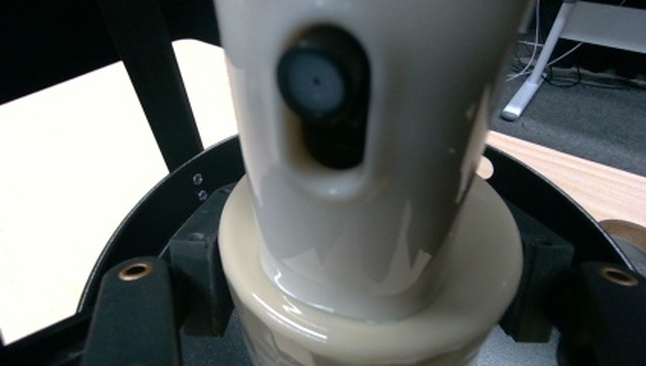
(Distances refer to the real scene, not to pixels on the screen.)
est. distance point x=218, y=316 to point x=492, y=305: 5.8 cm
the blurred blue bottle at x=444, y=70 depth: not visible
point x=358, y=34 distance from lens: 3.6 cm
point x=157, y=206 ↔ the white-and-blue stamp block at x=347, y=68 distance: not in the image
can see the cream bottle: yes
